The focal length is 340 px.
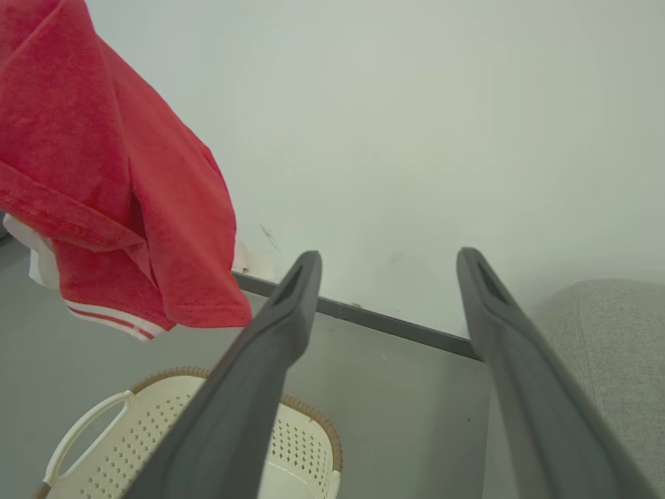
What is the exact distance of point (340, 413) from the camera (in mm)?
575

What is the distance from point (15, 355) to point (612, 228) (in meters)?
1.028

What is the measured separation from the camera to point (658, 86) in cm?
29.9

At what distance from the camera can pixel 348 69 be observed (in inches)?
17.13

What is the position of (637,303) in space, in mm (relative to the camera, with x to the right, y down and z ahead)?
(296, 53, 293)

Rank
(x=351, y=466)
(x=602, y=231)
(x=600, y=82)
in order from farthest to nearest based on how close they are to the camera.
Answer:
(x=351, y=466) > (x=602, y=231) > (x=600, y=82)

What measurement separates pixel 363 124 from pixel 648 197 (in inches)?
14.49

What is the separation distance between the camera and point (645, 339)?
255 millimetres

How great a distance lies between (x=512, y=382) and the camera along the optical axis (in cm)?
6.3

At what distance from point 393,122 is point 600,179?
26.8 centimetres

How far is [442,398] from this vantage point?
1.933ft

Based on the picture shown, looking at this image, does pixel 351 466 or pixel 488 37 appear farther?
pixel 351 466

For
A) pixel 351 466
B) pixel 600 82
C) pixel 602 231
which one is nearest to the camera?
pixel 600 82

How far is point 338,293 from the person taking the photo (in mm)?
694

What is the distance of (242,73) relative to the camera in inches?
19.86

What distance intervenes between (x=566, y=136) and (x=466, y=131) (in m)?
0.115

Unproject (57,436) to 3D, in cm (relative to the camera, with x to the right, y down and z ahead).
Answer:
(-42.8, 29.2, 55.9)

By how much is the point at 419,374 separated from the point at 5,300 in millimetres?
911

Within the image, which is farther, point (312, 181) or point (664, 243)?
point (312, 181)

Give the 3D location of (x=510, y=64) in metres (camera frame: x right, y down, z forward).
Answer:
(0.198, -0.206, 0.352)

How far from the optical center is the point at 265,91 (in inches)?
19.91

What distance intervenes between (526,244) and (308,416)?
0.376 m
